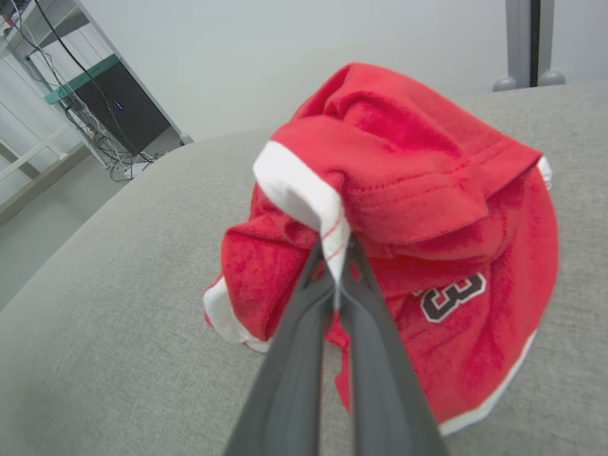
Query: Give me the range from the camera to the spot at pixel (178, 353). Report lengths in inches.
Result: 8.8 inches
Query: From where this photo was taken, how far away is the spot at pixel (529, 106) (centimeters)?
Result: 24.5 centimeters
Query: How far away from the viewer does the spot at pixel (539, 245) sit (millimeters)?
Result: 137 millimeters
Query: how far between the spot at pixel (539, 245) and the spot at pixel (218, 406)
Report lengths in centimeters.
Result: 19.1 centimeters
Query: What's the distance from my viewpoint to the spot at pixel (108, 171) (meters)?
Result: 2.229 meters
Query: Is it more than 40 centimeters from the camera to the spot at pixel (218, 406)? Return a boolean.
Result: false
